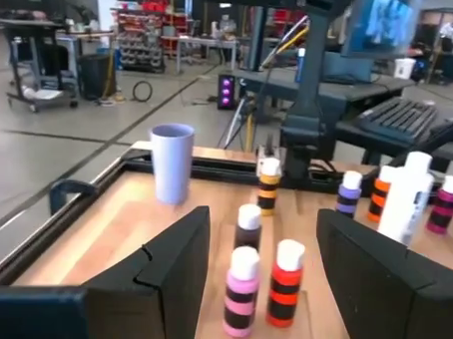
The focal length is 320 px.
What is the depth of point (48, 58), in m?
3.851
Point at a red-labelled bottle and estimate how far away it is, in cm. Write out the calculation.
Location: (284, 283)
Edge pixels: (270, 280), (300, 286)
Size in the image = sqrt((300 - 270)^2 + (286 - 280)^2) = 31 px
True size ≈ 3.1 cm
Distance = focal length * true size / size in the image = 320 * 3.1 / 31 = 32.0 cm
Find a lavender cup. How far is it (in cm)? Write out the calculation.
Location: (172, 163)
Edge pixels: (172, 124), (172, 204)
Size in the image = 204 - 124 = 80 px
True size ≈ 14.5 cm
Distance = focal length * true size / size in the image = 320 * 14.5 / 80 = 58.0 cm
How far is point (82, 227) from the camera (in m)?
0.500
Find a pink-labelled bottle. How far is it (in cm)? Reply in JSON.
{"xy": [241, 292], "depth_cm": 31.9}
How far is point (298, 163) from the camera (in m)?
0.658
